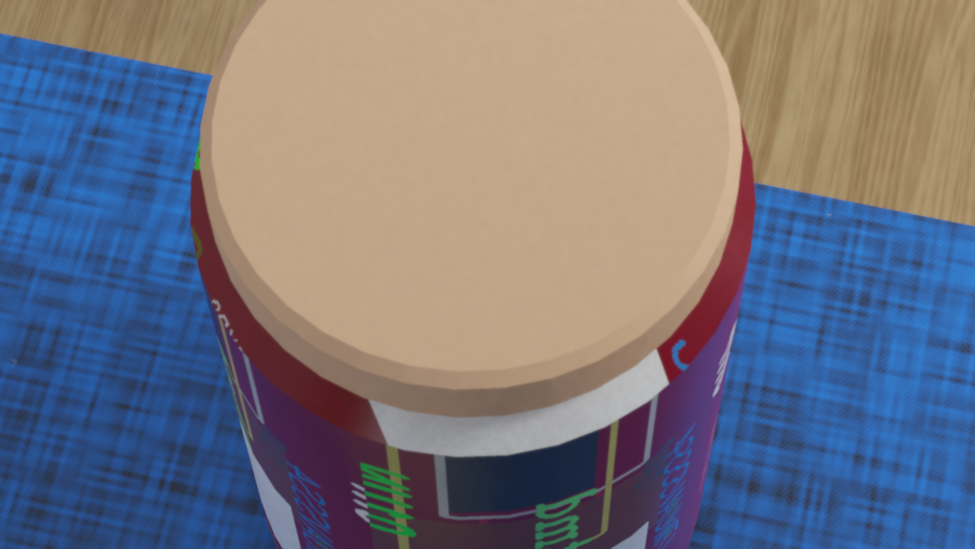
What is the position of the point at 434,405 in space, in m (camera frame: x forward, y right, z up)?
(0.370, -0.008, -0.019)

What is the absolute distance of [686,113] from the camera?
380mm

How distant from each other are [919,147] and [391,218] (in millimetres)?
1110

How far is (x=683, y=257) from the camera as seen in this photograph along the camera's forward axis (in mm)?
370

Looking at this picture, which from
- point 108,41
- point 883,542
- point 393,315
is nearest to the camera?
point 393,315

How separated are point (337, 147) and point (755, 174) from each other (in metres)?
1.081

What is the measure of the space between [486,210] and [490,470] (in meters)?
0.041

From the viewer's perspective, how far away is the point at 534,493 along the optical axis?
39.7 centimetres

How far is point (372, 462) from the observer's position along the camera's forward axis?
0.389m

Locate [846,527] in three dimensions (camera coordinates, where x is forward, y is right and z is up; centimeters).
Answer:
(51.2, 7.3, -5.1)

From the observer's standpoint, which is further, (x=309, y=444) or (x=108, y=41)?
(x=108, y=41)

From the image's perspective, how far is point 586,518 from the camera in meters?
0.416

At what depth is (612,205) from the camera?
14.70 inches

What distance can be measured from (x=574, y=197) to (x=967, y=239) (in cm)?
18.7

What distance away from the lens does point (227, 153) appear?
0.378 metres

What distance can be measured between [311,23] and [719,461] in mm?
169

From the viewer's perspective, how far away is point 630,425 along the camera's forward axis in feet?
1.269

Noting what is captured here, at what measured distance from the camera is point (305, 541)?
1.491 feet

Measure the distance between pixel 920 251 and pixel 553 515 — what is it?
6.26 inches

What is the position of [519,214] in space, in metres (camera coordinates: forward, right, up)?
(0.373, 0.005, 0.009)

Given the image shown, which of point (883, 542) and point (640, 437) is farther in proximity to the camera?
point (883, 542)

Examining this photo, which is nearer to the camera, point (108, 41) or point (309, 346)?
point (309, 346)

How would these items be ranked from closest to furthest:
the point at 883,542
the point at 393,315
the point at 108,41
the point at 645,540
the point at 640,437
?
the point at 393,315 → the point at 640,437 → the point at 645,540 → the point at 883,542 → the point at 108,41
